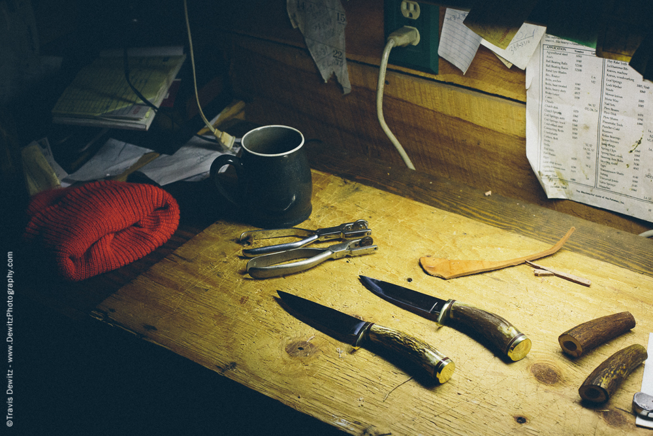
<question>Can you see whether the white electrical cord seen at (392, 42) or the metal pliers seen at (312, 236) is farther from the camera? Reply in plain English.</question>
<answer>Of the two, the white electrical cord seen at (392, 42) and the metal pliers seen at (312, 236), the farther is the white electrical cord.</answer>
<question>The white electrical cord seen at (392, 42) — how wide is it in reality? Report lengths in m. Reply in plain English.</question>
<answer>The physical width of the white electrical cord seen at (392, 42) comes out to 0.008 meters.</answer>
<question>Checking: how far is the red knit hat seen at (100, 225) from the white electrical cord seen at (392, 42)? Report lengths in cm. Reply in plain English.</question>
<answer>The direct distance between the red knit hat seen at (100, 225) and the white electrical cord seen at (392, 42) works out to 46.8 centimeters.</answer>
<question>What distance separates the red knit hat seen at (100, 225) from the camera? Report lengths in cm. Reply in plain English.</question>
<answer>The camera sees the red knit hat seen at (100, 225) at a depth of 70.0 centimeters.</answer>
